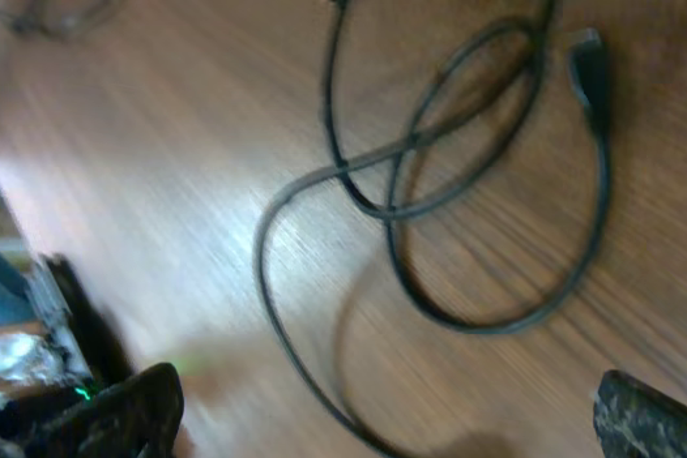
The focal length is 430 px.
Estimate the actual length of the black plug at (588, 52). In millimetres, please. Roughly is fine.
45 millimeters.
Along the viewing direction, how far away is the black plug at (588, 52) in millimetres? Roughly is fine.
186 millimeters.
